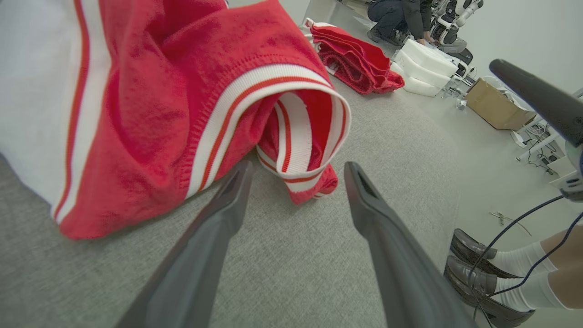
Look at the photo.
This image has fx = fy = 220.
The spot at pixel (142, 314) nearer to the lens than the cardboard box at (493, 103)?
Yep.
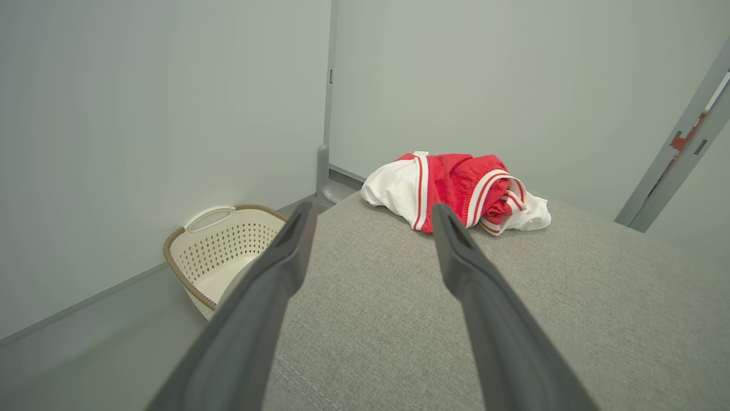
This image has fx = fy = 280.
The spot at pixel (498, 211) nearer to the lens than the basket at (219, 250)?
Yep.
